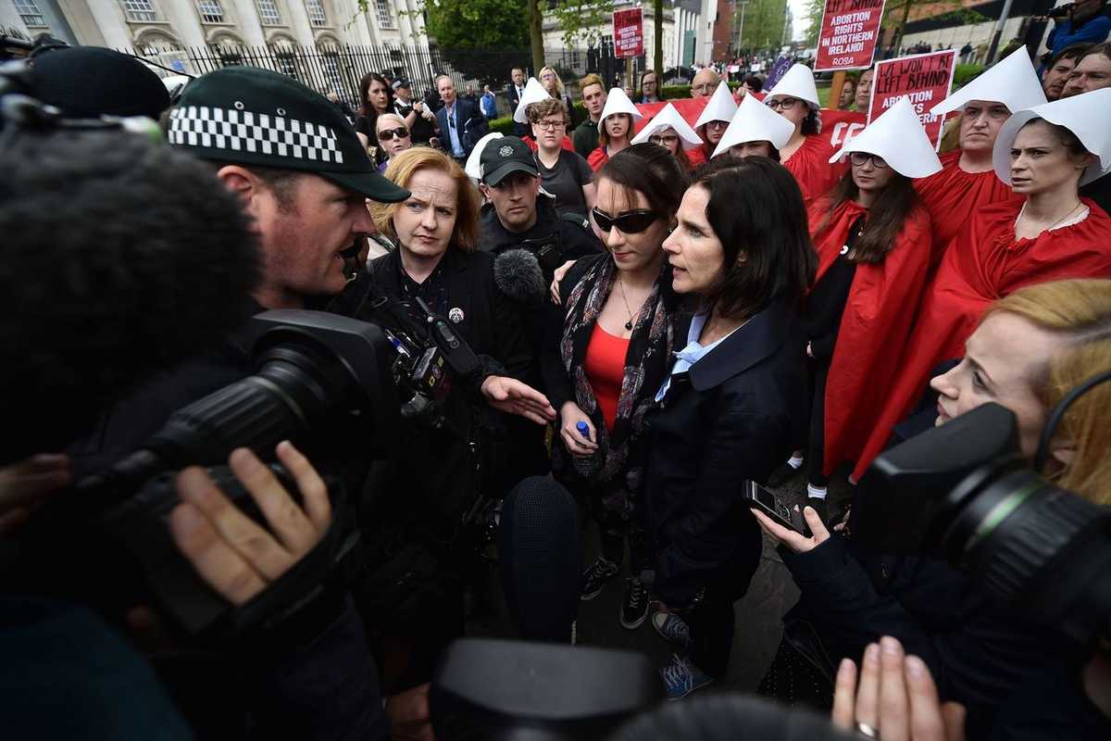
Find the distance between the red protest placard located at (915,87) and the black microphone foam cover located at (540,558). They're about 285.1 centimetres apart.
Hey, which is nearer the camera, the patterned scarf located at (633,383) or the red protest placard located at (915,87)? That would be the patterned scarf.
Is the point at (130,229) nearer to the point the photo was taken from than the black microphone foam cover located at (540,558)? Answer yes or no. yes
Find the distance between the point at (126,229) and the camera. It's about 46.4 centimetres away.
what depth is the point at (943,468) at Looks like 64.4 centimetres.
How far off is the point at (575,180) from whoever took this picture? Around 300.8 centimetres.
